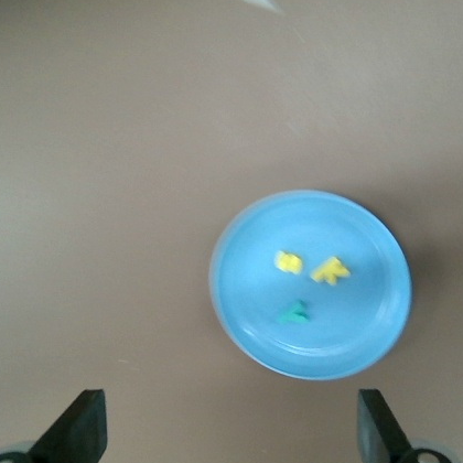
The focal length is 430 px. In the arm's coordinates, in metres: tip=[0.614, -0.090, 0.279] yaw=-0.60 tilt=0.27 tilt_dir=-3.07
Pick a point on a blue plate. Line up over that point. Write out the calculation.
Blue plate: pixel (309, 329)
Where the gripper would land: (308, 229)
Error right in the image ≈ 0.002 m
Error up in the image ≈ -0.108 m
Image right, in the arm's axes = (cos(yaw), sin(yaw)) = (cos(-0.60), sin(-0.60)) = (0.825, -0.565)
Image up, in the arm's axes = (-sin(yaw), cos(yaw)) = (0.565, 0.825)
Move = error right * image right + error up * image up = 0.002 * (0.825, -0.565) + (-0.108) * (0.565, 0.825) = (-0.059, -0.090) m
New position = tip + move = (0.614, -0.090) + (-0.059, -0.090) = (0.555, -0.180) m
Length of the move = sqrt((-0.059)^2 + (-0.090)^2) = 0.108 m
Already lined up (within 0.02 m)? 0.108 >= 0.02, so no
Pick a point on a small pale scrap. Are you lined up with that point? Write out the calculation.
Small pale scrap: pixel (331, 270)
Where the gripper would land: (308, 229)
Error right in the image ≈ 0.024 m
Error up in the image ≈ -0.040 m
Image right, in the arm's axes = (cos(yaw), sin(yaw)) = (cos(-0.60), sin(-0.60)) = (0.825, -0.565)
Image up, in the arm's axes = (-sin(yaw), cos(yaw)) = (0.565, 0.825)
Move = error right * image right + error up * image up = 0.024 * (0.825, -0.565) + (-0.040) * (0.565, 0.825) = (-0.003, -0.047) m
New position = tip + move = (0.614, -0.090) + (-0.003, -0.047) = (0.611, -0.137) m
Length of the move = sqrt((-0.003)^2 + (-0.047)^2) = 0.047 m
Lined up (within 0.02 m)? 0.047 >= 0.02, so no
